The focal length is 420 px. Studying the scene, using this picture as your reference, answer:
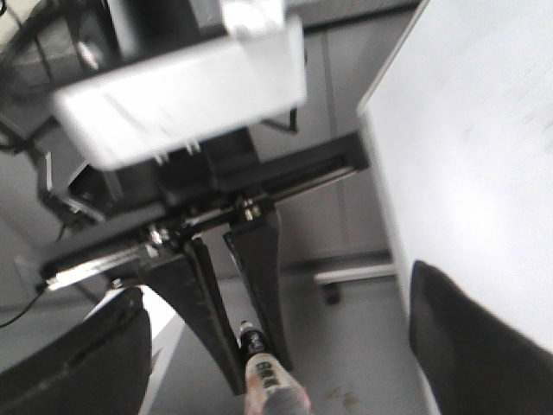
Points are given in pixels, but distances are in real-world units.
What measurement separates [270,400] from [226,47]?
0.399ft

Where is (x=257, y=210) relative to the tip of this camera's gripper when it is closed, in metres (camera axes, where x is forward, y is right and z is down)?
(0.070, -0.010, -0.026)

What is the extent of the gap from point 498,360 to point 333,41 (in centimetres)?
74.6

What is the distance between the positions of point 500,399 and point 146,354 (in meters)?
0.079

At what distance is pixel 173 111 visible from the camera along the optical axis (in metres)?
0.111

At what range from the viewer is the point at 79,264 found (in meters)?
0.180

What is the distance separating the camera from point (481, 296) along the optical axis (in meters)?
0.407

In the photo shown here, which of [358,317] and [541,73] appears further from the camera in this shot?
[358,317]

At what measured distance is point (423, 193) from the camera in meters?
0.528

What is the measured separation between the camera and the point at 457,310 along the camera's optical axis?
0.092 meters

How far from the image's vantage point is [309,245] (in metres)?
1.206

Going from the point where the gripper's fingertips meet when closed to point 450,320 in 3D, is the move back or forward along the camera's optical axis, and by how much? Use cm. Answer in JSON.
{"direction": "back", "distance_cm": 2.5}

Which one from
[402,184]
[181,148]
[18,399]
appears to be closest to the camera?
[18,399]

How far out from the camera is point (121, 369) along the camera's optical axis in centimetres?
9.4

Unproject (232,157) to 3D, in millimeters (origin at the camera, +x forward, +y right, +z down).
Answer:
(189, -19, -18)

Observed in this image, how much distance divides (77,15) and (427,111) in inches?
18.20

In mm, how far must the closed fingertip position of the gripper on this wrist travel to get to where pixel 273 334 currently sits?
82

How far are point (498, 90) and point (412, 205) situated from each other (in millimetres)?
167

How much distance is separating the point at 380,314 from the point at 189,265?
1104 millimetres

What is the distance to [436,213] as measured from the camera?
1.626 ft

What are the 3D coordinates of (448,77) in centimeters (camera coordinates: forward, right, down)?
(53.3, 21.7, -14.9)

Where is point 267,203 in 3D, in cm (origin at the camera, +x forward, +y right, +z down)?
(18.8, -0.3, 0.3)

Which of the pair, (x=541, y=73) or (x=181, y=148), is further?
(x=541, y=73)

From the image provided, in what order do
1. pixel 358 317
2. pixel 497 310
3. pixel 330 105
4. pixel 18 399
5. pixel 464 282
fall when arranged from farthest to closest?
pixel 358 317, pixel 330 105, pixel 464 282, pixel 497 310, pixel 18 399

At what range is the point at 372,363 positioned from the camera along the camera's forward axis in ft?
3.628

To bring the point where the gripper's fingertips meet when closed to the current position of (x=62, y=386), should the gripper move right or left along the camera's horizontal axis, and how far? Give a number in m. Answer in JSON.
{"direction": "left", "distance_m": 0.038}

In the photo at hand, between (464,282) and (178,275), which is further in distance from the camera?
(464,282)
